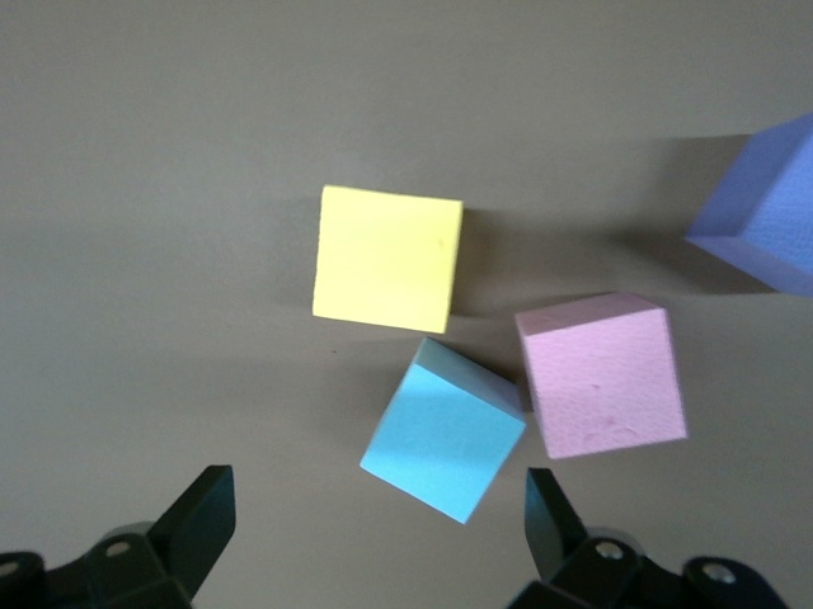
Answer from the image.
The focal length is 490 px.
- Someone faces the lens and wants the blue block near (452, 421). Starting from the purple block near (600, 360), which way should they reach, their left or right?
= right
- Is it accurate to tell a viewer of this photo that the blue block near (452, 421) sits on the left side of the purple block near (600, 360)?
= yes
